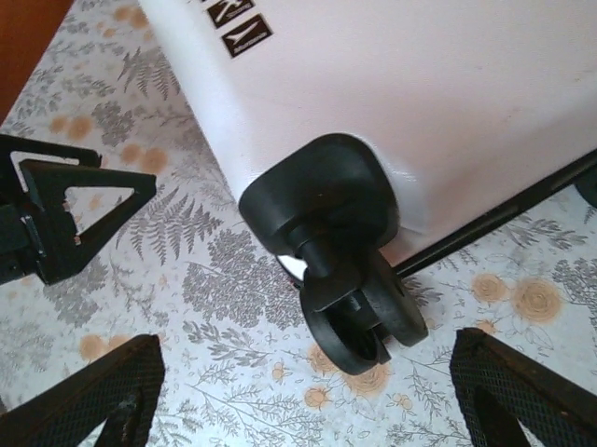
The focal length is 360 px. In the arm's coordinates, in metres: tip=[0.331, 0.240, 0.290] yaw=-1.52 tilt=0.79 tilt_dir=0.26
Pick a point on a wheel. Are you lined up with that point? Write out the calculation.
Wheel: at (359, 317)
Where the gripper would land if lowered straight down: (344, 344)
Error right in the image ≈ 0.008 m
Error up in the image ≈ 0.013 m
Image right, in the arm's axes = (cos(yaw), sin(yaw)) = (cos(-1.52), sin(-1.52)) = (0.051, -0.999)
Image up, in the arm's axes = (-sin(yaw), cos(yaw)) = (0.999, 0.051)
Move = error right · image right + error up · image up = 0.008 · (0.051, -0.999) + 0.013 · (0.999, 0.051) = (0.013, -0.007) m
Goal = tip + move = (0.331, 0.240) + (0.013, -0.007) = (0.344, 0.233) m
Distance to move = √(0.013² + (-0.007)²) = 0.015 m
Lined up (within 0.02 m)? 0.015 < 0.02, so yes
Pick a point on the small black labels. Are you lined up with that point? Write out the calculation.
Small black labels: at (244, 39)
Where the gripper would land if lowered straight down: (344, 344)
Error right in the image ≈ -0.045 m
Error up in the image ≈ 0.166 m
Image right, in the arm's axes = (cos(yaw), sin(yaw)) = (cos(-1.52), sin(-1.52)) = (0.051, -0.999)
Image up, in the arm's axes = (-sin(yaw), cos(yaw)) = (0.999, 0.051)
Move = error right · image right + error up · image up = -0.045 · (0.051, -0.999) + 0.166 · (0.999, 0.051) = (0.164, 0.053) m
Goal = tip + move = (0.331, 0.240) + (0.164, 0.053) = (0.495, 0.293) m
Distance to move = √(0.164² + 0.053²) = 0.172 m
Lined up (within 0.02 m)? 0.172 ≥ 0.02, so no
